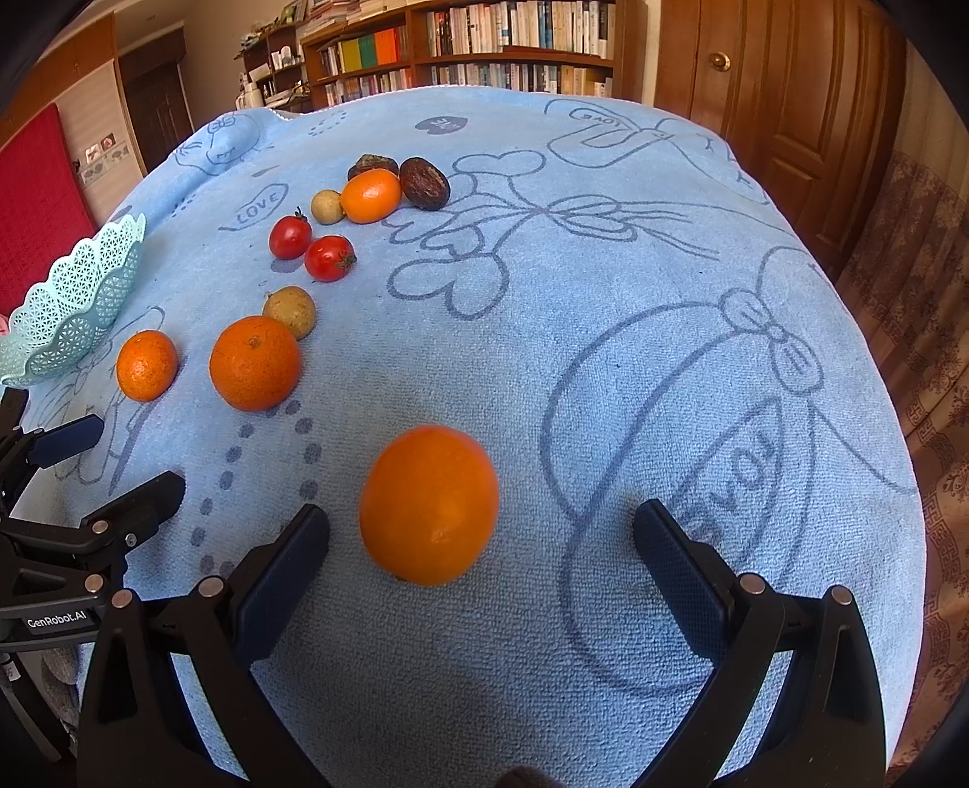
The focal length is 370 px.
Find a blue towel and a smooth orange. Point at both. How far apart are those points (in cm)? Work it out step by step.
Blue towel: pixel (610, 307), depth ≈ 16.2 cm
Smooth orange: pixel (429, 499), depth ≈ 8.5 cm
Difference across the image ≈ 9.8 cm
Depth difference = 16.2 - 8.5 = 7.7 cm
Straight-line distance = √(difference across the image² + depth difference²) = √(9.8² + 7.7²) = 12.5 cm
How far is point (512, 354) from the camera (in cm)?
14.8
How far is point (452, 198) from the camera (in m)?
0.230
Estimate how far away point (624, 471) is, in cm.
11.7
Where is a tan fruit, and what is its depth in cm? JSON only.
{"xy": [291, 305], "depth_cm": 14.6}
